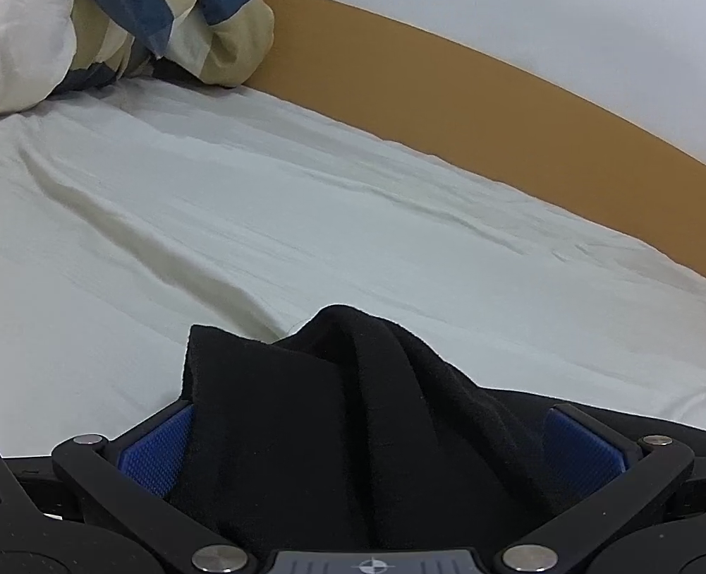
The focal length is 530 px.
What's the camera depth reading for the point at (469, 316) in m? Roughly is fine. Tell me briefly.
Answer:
About 0.39 m from the camera.
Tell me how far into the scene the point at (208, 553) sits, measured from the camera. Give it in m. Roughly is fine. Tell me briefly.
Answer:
About 0.06 m from the camera.
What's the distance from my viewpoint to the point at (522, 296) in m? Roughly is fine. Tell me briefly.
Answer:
I'd say 0.47 m.
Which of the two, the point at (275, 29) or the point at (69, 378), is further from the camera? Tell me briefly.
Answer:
I'd go with the point at (275, 29).
